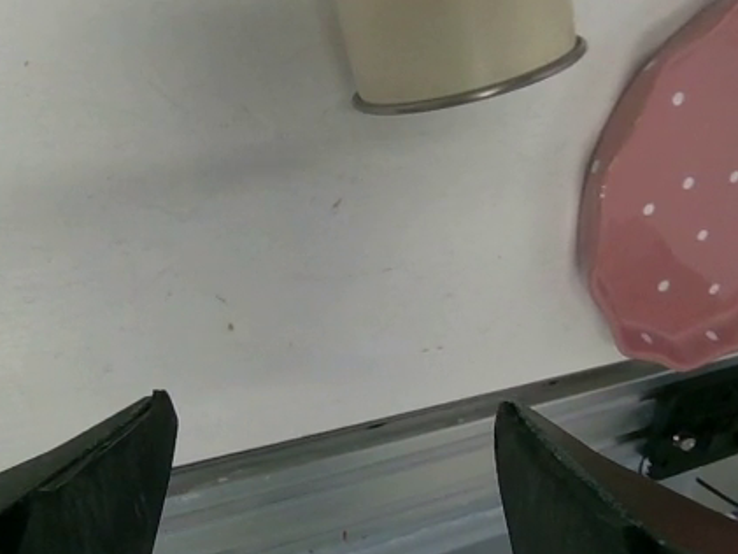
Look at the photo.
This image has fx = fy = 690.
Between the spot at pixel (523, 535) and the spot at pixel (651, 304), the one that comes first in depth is the spot at pixel (523, 535).
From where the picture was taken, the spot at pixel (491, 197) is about thirty-one centimetres away.
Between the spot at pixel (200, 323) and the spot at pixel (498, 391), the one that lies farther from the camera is the spot at pixel (498, 391).
